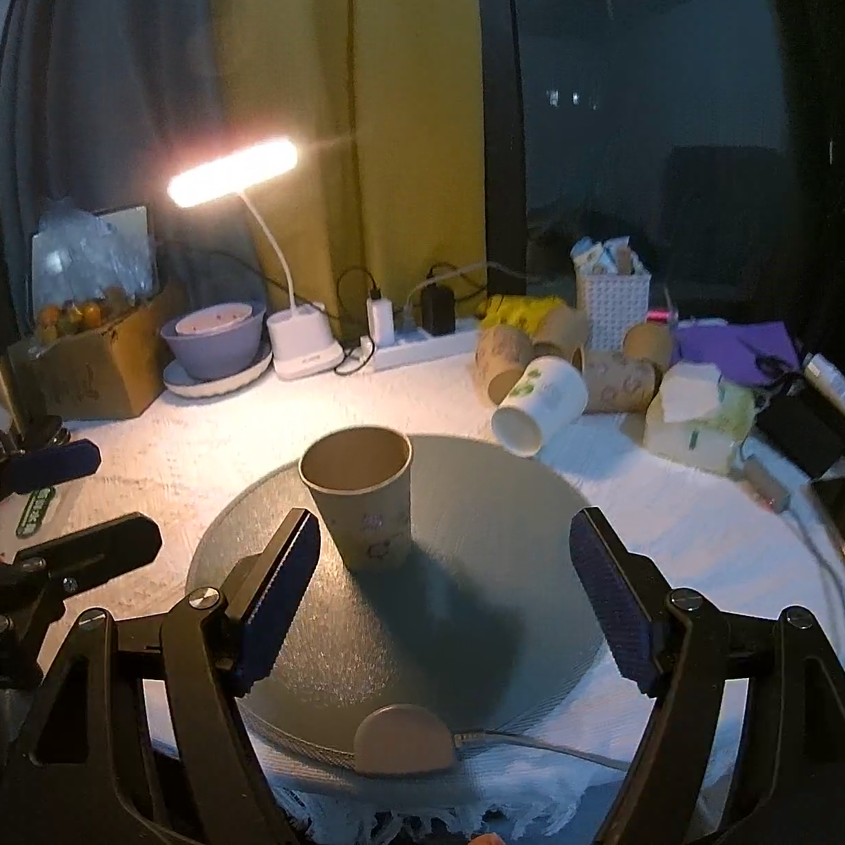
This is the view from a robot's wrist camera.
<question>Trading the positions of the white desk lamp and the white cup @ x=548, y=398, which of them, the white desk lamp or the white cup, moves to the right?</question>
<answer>the white desk lamp</answer>
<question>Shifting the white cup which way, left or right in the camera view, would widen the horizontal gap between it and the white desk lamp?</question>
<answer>right</answer>
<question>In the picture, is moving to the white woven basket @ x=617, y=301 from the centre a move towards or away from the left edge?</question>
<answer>away from</answer>
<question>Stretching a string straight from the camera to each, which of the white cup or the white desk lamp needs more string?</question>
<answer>the white desk lamp</answer>
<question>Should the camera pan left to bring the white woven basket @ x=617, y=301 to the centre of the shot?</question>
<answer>no</answer>
